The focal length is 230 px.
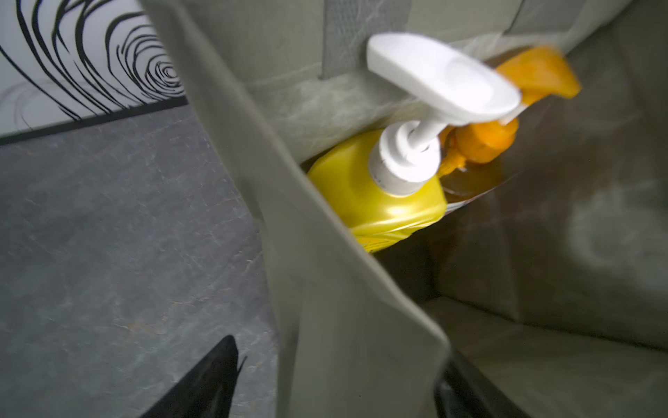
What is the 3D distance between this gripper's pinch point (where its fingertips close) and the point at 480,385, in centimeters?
5.1

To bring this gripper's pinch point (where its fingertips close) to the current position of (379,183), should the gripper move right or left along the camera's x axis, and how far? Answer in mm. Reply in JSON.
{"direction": "right", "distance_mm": 27}

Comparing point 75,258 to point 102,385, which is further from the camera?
point 75,258

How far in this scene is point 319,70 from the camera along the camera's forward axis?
0.085 meters

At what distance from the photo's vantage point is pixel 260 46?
0.229 feet

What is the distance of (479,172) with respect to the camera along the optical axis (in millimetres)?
166

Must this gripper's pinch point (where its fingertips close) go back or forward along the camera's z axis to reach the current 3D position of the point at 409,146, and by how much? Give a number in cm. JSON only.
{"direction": "forward", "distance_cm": 1.8}

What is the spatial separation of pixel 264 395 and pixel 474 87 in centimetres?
34.7

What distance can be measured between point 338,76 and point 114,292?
0.371 meters

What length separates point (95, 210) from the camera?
1.038 ft

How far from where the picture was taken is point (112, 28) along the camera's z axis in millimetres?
305

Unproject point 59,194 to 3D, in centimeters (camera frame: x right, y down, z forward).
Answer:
(-36.9, -2.1, 31.6)

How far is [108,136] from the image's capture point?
1.143 feet

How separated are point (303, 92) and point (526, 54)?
0.106 meters

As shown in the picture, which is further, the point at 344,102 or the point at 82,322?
the point at 82,322

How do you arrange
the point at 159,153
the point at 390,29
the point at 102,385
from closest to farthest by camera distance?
the point at 390,29 < the point at 102,385 < the point at 159,153

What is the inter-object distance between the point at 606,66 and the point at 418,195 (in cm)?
11.2

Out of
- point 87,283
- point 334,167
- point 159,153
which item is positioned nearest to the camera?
point 334,167

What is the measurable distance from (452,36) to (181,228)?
35.8 cm

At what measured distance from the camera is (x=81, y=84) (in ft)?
1.117

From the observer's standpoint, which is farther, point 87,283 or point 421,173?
point 87,283

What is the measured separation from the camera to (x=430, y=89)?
0.251ft

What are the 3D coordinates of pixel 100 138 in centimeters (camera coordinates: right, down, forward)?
(-34.4, -10.1, 34.6)

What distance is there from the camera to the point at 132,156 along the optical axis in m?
0.344

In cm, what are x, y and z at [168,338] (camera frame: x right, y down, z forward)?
(-20.0, 14.7, 28.6)

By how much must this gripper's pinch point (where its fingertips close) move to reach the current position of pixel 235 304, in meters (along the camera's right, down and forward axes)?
(-0.127, 0.065, 0.212)

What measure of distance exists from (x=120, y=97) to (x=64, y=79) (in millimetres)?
58
